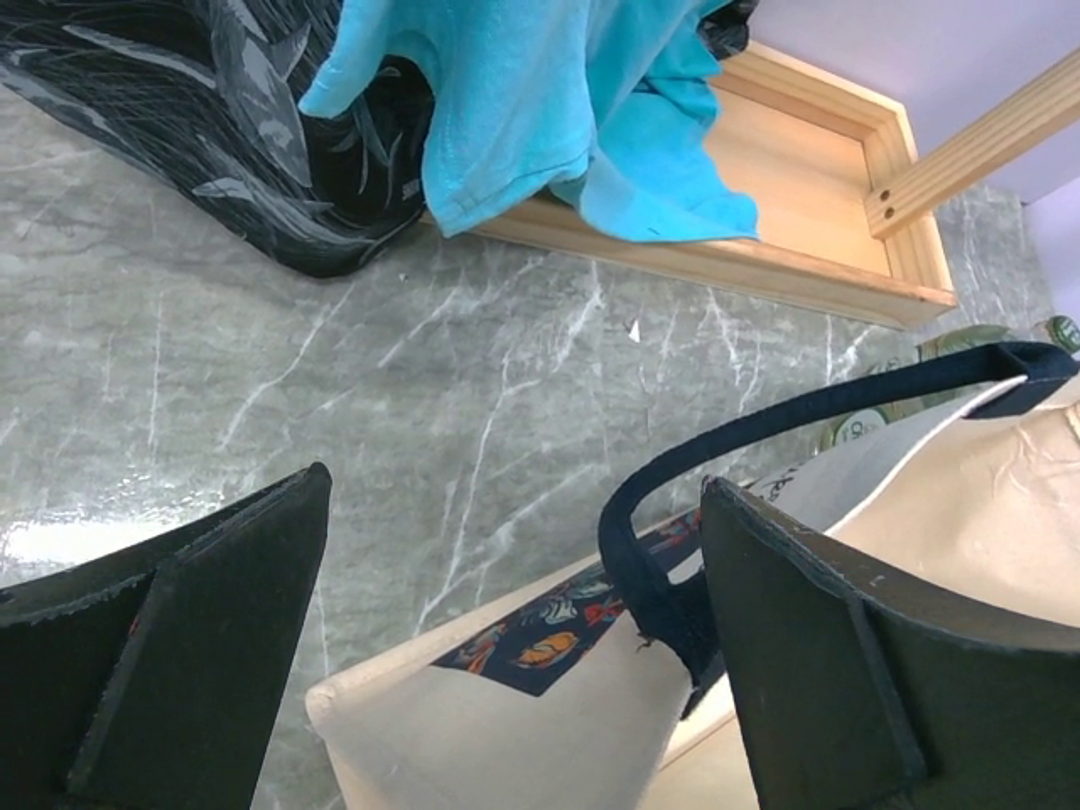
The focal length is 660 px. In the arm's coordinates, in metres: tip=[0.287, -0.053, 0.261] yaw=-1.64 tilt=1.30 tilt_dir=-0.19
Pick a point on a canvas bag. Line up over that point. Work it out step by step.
Canvas bag: pixel (432, 734)
Where the gripper would land: (339, 596)
Gap right in the image ≈ 0.023 m
Gap up in the image ≈ -0.060 m
Image right, in the arm's axes = (cos(yaw), sin(yaw)) = (cos(-1.64), sin(-1.64)) = (-0.069, -0.998)
Image up, in the arm's axes = (-sin(yaw), cos(yaw)) = (0.998, -0.069)
Move = gap right · image right + gap up · image up = 0.023 · (-0.069, -0.998) + (-0.060) · (0.998, -0.069) = (-0.061, -0.019) m
New position = tip + move = (0.287, -0.053) + (-0.061, -0.019) = (0.226, -0.072) m
Length of the move = √((-0.061)² + (-0.019)²) = 0.064 m
Already lined up (within 0.02 m)? 0.064 ≥ 0.02, so no
